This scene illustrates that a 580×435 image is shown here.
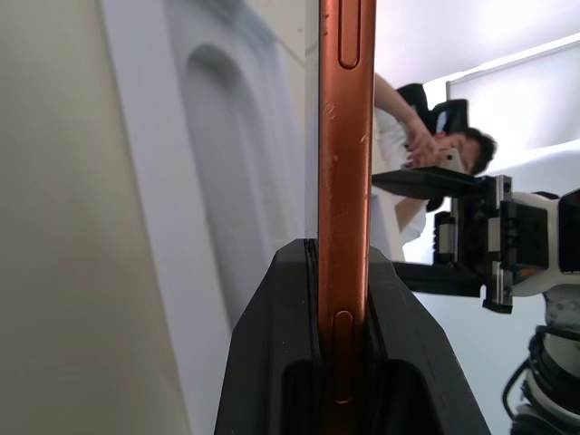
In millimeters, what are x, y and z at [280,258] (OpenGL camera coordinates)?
(-2, -9, -82)

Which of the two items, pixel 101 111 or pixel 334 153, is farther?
pixel 101 111

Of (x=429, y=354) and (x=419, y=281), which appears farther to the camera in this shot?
(x=419, y=281)

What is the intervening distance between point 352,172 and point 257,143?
149 millimetres

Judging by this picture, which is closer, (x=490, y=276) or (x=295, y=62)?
(x=490, y=276)

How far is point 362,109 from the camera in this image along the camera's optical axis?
0.06 m

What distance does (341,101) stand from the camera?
63 mm

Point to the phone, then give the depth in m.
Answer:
(346, 135), 0.064 m

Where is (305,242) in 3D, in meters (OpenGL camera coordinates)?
(0.004, -0.006, -0.093)

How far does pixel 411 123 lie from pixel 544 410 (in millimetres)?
833

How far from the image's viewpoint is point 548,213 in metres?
0.21

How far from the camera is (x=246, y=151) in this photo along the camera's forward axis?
7.71 inches

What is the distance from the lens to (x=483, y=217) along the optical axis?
0.22 m

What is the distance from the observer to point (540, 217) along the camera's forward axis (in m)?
0.20

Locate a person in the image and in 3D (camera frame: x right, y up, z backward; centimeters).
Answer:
[427, 145], at (37.7, 20.1, -96.9)

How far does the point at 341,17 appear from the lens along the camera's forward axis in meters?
0.06

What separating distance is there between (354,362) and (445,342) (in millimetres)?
16

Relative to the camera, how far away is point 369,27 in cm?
6.3
